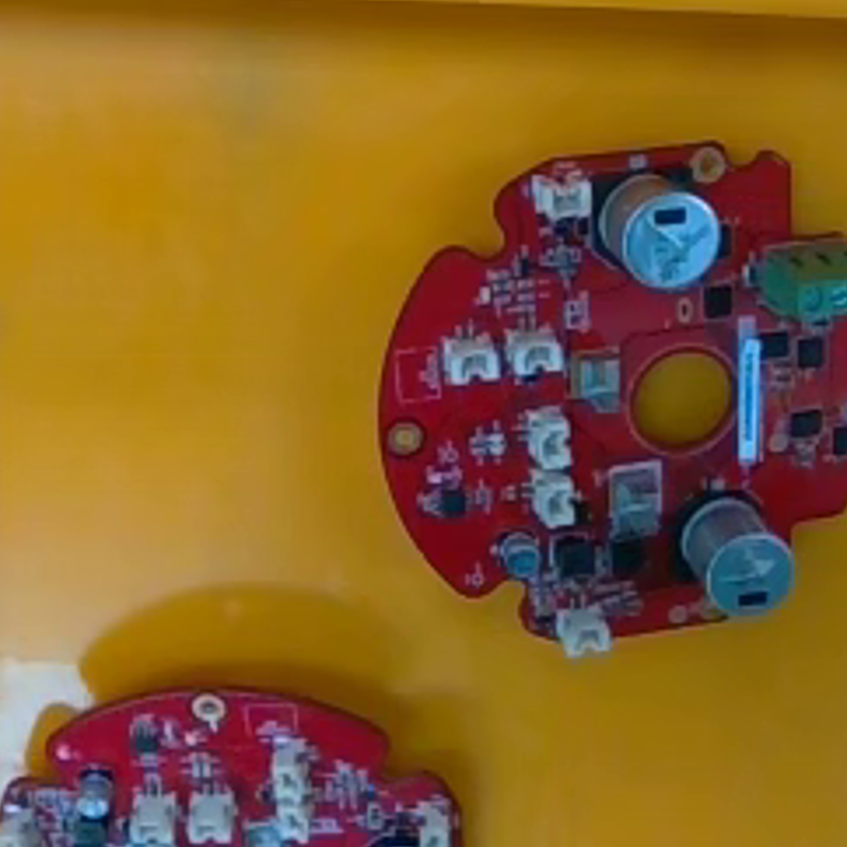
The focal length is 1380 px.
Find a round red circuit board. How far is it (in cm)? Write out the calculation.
Location: (474, 383)
Edges: (429, 563), (797, 238)
Size in pixels = √((797 − 429)² + (563 − 238)²) = 491 px
Real size ≈ 8.6 cm
Distance = focal length × real size / size in pixels = 1380 × 8.6 / 491 = 24.2 cm
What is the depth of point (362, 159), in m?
0.240
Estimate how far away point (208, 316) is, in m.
0.250
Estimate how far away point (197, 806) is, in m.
0.266
